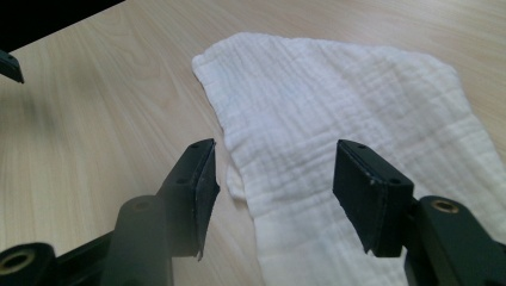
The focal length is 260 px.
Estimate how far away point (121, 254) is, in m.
0.052
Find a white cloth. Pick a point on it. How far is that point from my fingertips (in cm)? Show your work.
Where the fingertips would meet: at (273, 157), depth ≈ 11.2 cm
White cloth: at (302, 93), depth ≈ 21.8 cm
Forward = object depth − fingertip depth = 21.8 − 11.2 = 10.6 cm
Right of the fingertips ≈ 3.3 cm
Down from the fingertips ≈ -4.8 cm
Total distance = √(forward² + right² + down²) = √(10.6² + 3.3² + (-4.8)²) = 12.1 cm
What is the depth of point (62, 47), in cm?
37.1
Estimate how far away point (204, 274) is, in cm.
15.9
